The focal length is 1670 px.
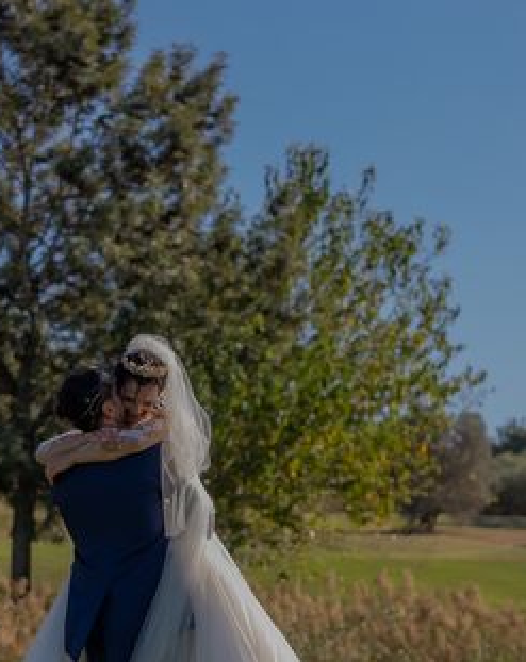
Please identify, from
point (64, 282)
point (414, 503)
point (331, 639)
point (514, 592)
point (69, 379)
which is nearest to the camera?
point (69, 379)

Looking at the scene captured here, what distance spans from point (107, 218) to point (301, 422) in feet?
17.5

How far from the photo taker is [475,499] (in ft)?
202

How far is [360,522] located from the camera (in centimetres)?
3257

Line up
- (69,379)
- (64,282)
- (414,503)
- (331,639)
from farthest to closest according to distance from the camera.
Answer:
(414,503), (64,282), (331,639), (69,379)

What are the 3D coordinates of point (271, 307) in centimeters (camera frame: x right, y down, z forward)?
(16, -45, 3188)

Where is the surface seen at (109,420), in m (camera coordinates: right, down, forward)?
(-0.68, 0.39, 7.38)

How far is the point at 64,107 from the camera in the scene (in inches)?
1207

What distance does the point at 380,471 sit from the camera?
32.1 m

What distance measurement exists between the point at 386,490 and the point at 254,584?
22.3 ft

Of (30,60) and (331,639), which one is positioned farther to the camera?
(30,60)

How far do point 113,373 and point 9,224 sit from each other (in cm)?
2242

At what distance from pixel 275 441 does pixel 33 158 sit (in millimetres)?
6788

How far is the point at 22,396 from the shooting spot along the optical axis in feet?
97.1

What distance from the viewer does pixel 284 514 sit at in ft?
102

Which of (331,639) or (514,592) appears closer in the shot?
(331,639)

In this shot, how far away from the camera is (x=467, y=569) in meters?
39.6

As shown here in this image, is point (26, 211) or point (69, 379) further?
point (26, 211)

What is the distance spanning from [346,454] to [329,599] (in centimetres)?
1022

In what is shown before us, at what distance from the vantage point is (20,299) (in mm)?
29395

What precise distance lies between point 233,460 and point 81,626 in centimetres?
2275

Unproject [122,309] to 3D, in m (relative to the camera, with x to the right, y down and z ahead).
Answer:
(-2.49, -0.38, 29.57)

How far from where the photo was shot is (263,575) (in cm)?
3189
